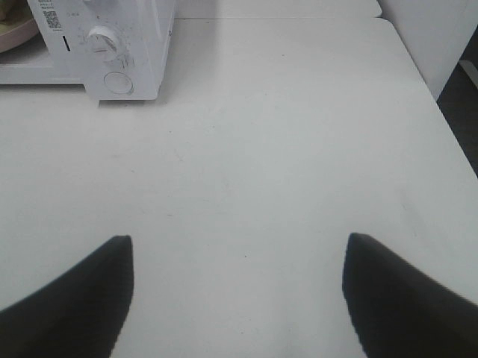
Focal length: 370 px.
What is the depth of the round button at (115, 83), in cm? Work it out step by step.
Physical size: about 3.5 cm
Opposite edges: (104, 83), (131, 83)
Size in pixels = 131 - 104 = 27 px
Depth = focal length * physical size / size in pixels = 370 * 3.5 / 27 = 48.0 cm
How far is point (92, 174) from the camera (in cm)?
45.5
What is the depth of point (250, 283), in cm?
36.8
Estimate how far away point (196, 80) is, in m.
0.570
